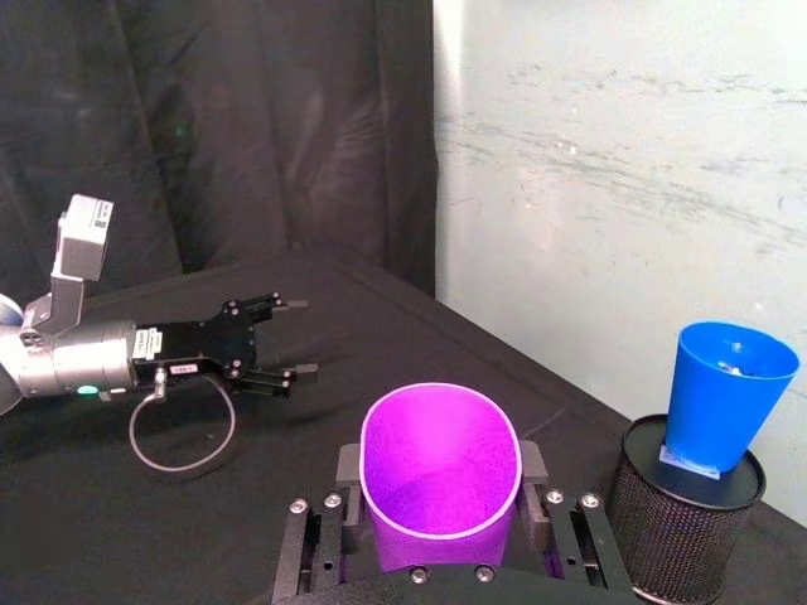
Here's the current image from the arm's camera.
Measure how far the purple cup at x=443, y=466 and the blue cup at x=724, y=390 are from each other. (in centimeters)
19.9 centimeters
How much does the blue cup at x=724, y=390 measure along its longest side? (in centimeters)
9.8 centimeters
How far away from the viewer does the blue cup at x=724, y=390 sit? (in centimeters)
28.0 centimeters
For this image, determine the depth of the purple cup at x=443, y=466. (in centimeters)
17.4 centimeters
